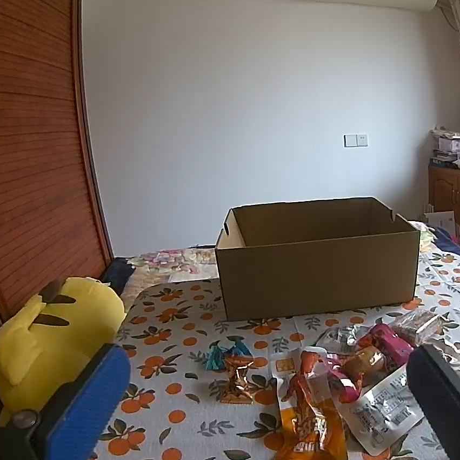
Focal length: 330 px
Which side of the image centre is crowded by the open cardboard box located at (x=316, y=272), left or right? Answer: right
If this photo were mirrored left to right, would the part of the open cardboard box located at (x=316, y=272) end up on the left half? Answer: yes
